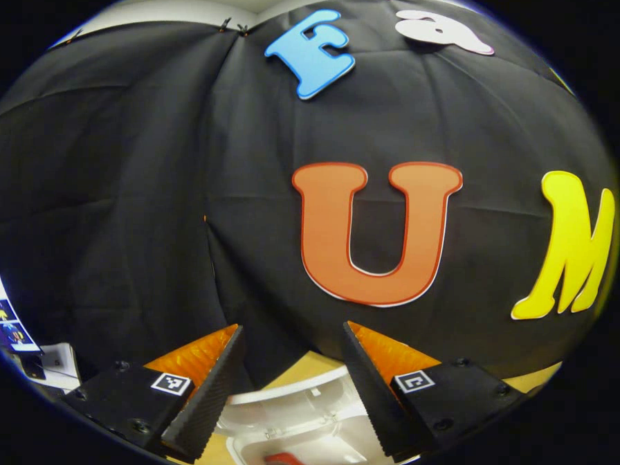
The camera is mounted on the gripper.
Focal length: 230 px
Operator: Need the closer of the spot at (156,246) and the spot at (442,248) to the camera.
Robot: The spot at (442,248)
Operator: What's the depth to the spot at (239,172)? Round it.
Robot: 47 cm
Operator: what is distance of the spot at (259,153) to the camera
Round it.
Robot: 44 cm
Operator: Give an estimate of the distance between the spot at (211,171) and the spot at (259,153). Round it.
Robot: 15 cm
Operator: From the camera's point of view, is the spot at (217,103) more than 100 cm away? Return a boolean.
Robot: False
Operator: Camera-to-spot at (211,171) range? Round it.
Robot: 49 cm
Operator: Let me know the depth of the spot at (337,326). Round it.
Robot: 40 cm
Operator: Estimate, in the real 3D scene, the distance from the spot at (337,326) to the spot at (217,103). Round it.
Robot: 69 cm
